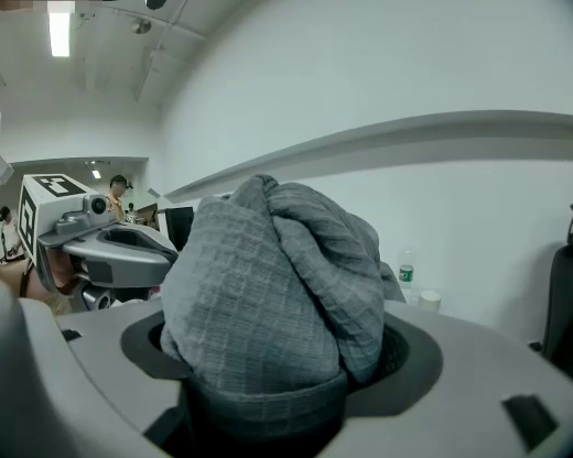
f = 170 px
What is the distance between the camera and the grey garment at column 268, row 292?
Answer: 66 millimeters
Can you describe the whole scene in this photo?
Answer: A bunched-up piece of grey textured fabric fills the middle of the view, in front of a plain white wall. At the left is a grey and white handheld device with a black-and-white square marker, with people in the background beyond it. A clear bottle and a small pale cup-like object stand near the wall on the right.
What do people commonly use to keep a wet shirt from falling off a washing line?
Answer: Clothes pegs
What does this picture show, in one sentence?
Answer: It shows a close-up of crumpled grey cloth in a white-walled room, with a handheld device and people off to the left.
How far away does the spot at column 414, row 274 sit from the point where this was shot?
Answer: 676 millimeters
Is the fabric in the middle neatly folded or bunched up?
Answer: It is bunched up.
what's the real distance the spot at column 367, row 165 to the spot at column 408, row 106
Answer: 317 millimeters
